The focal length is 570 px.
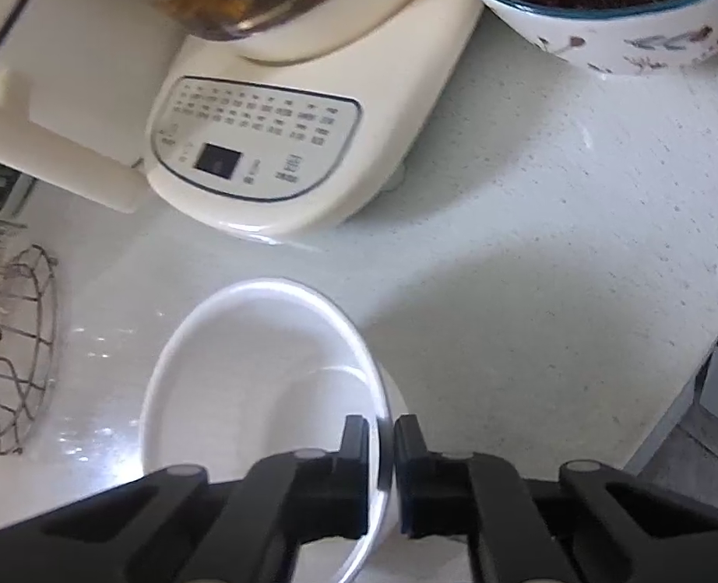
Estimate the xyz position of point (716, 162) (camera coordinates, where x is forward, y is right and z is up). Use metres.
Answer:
(0.168, 0.123, 0.045)

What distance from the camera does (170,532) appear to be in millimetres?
73

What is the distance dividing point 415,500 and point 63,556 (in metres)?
0.059

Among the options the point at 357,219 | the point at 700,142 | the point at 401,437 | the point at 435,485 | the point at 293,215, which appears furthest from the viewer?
the point at 357,219

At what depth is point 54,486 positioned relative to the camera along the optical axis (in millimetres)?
329

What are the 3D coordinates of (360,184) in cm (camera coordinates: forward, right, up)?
(20.6, 0.0, 3.9)

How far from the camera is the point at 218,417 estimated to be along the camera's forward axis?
0.661 ft

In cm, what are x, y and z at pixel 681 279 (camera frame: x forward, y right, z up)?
(16.7, 10.5, 0.4)

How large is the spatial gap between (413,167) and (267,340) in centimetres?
9.6

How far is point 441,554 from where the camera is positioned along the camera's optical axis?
175 mm

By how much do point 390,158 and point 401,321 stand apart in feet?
0.203

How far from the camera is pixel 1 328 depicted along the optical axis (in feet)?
1.330

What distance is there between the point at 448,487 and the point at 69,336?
1.088 feet

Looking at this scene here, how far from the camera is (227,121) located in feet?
0.835

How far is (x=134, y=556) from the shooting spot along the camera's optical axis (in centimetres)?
6.2

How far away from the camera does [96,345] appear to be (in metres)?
0.332

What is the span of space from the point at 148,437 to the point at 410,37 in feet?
0.586

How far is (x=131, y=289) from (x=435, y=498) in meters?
0.274

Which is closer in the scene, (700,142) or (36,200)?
(700,142)

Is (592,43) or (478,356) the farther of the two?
(478,356)

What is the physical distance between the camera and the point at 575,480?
84 millimetres

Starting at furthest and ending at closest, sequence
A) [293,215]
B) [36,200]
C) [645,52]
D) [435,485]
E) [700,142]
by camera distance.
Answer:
[36,200], [293,215], [700,142], [645,52], [435,485]
